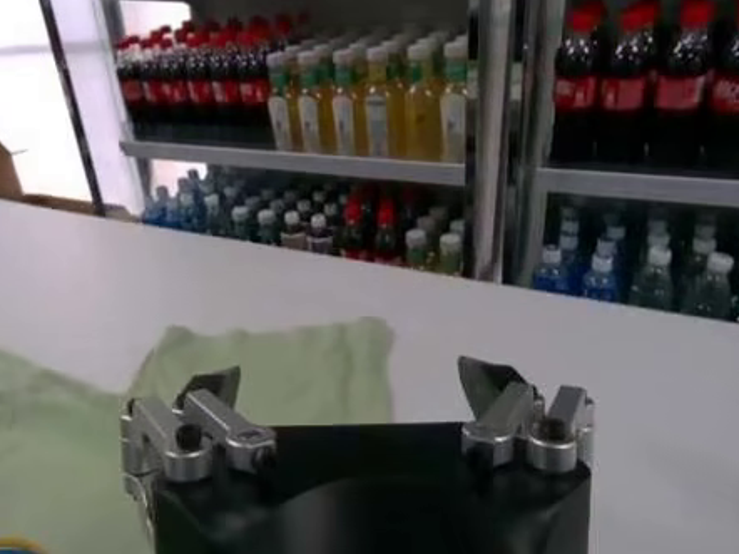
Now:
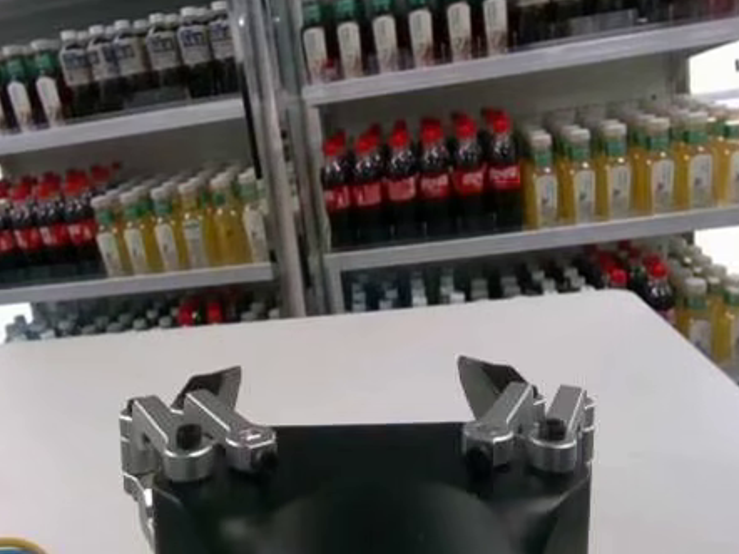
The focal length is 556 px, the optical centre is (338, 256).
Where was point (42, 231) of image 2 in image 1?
[214, 86]
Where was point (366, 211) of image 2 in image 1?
[616, 118]
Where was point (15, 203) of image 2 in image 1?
[192, 50]
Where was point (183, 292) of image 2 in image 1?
[354, 180]
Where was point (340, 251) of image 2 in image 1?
[558, 166]
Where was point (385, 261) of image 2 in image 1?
[618, 191]
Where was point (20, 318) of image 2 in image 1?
[193, 174]
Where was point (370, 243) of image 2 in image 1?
[608, 163]
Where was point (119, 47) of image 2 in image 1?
out of view
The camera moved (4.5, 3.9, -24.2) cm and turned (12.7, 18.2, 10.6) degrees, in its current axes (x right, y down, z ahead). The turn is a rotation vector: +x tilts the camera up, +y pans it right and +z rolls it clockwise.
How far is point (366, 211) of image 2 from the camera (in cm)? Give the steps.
Match in image 1: (616, 118)
Lens distortion: small
Without the rotation = (616, 118) rotated by (-12.7, -18.2, -10.6) degrees = (400, 223)
Parallax in x = 400 - 366 = 34 px
Pixels from centre = 400 - 338 = 62 px
Depth = (focal length · move right - pixels from centre · move ahead) / parallax = (556 · 4.5 - 62 · (-24.2)) / 34 = (2502 - (-1500.4)) / 34 = 4002.4 / 34 = 117.7 cm
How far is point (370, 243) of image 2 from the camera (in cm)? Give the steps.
Match in image 1: (608, 163)
Lens distortion: small
Without the rotation = (608, 163) rotated by (-12.7, -18.2, -10.6) degrees = (403, 263)
Parallax in x = 403 - 370 = 33 px
Pixels from centre = 403 - 338 = 65 px
Depth = (focal length · move right - pixels from centre · move ahead) / parallax = (556 · 4.5 - 65 · (-24.2)) / 33 = (2502 - (-1573)) / 33 = 4075 / 33 = 123.5 cm
